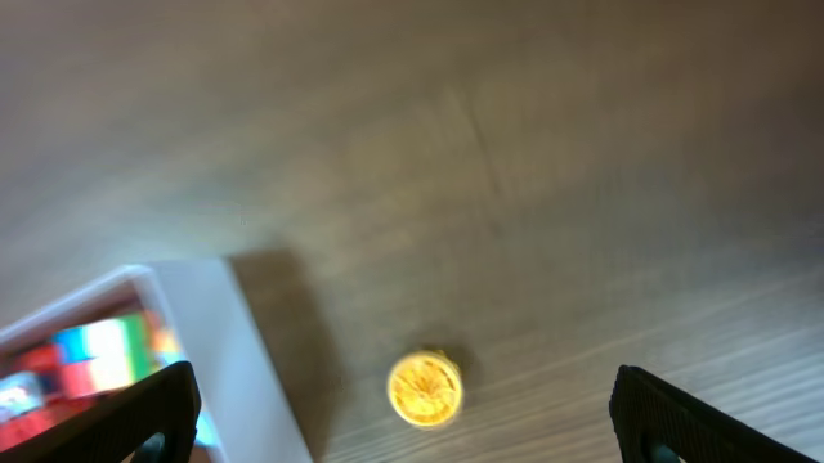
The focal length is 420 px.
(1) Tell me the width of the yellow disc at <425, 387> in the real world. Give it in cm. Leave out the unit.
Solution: 5.2
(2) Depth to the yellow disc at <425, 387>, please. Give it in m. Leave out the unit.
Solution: 0.289
